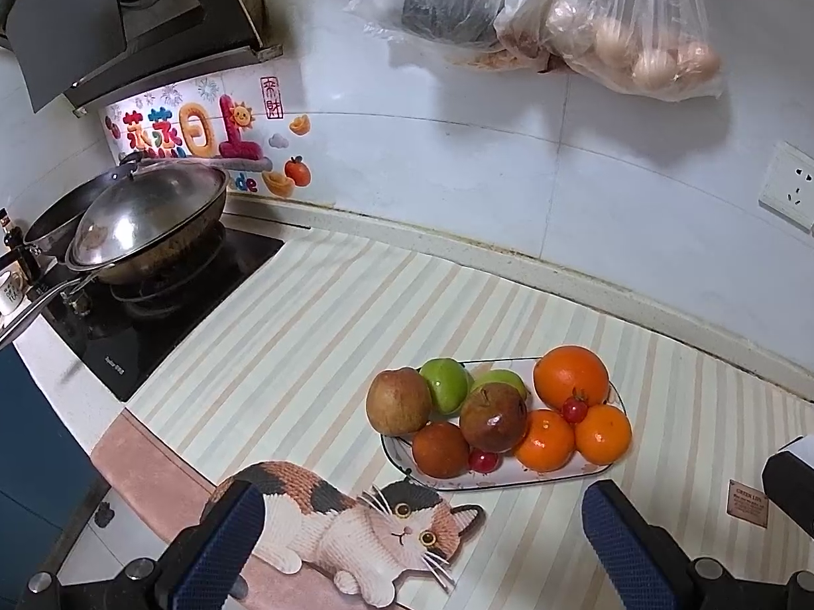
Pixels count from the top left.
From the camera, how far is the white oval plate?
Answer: 40.1 cm
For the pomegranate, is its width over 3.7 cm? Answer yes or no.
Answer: yes
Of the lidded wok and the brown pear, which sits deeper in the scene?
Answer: the lidded wok
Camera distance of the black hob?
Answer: 58.6 cm
